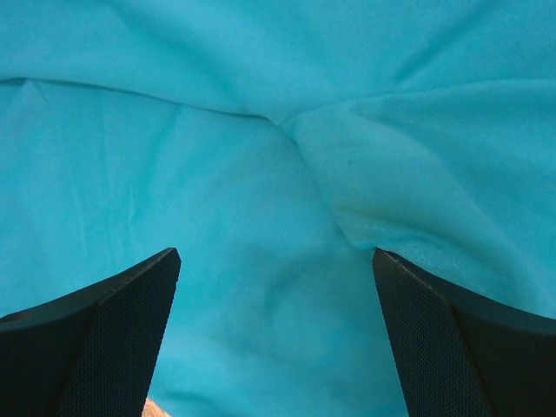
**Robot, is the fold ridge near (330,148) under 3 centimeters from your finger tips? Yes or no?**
No

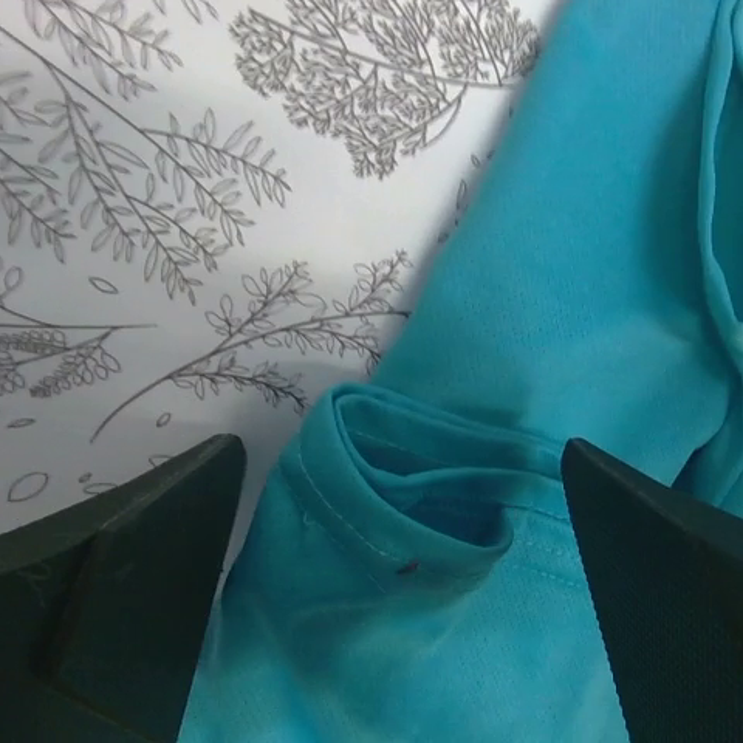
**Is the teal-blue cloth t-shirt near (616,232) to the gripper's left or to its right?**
right

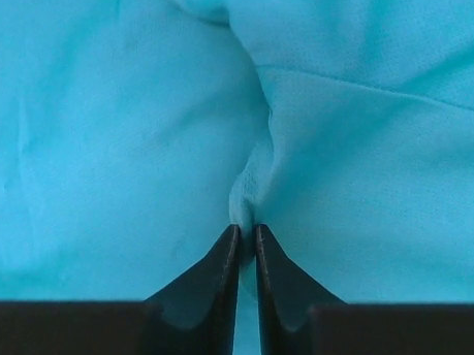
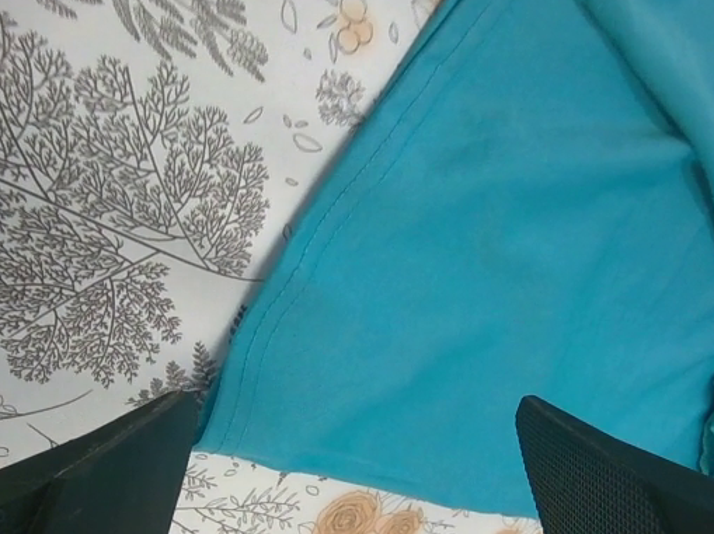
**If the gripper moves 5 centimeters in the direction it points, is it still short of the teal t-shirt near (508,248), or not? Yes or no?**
Yes

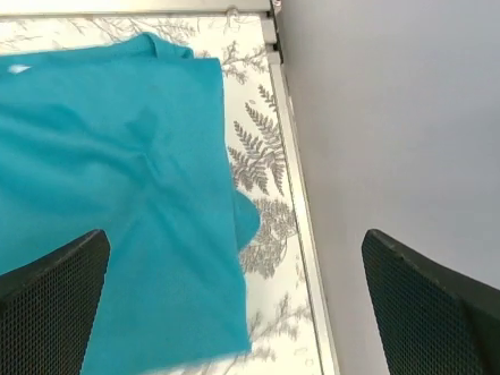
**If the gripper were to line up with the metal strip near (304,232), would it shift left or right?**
right

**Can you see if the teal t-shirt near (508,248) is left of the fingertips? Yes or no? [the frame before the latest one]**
No

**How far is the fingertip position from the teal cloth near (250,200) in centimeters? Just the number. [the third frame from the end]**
1.9

